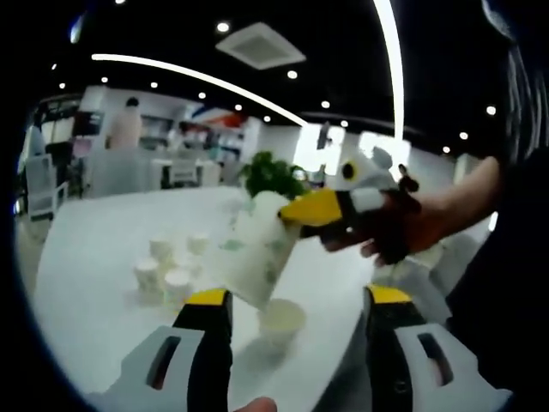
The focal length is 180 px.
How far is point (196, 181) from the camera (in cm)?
271.9
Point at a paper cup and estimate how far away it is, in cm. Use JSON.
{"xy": [177, 287], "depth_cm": 22.9}
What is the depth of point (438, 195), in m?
0.188
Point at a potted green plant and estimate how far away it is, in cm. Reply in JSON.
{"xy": [266, 173], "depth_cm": 79.7}
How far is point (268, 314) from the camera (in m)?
0.230
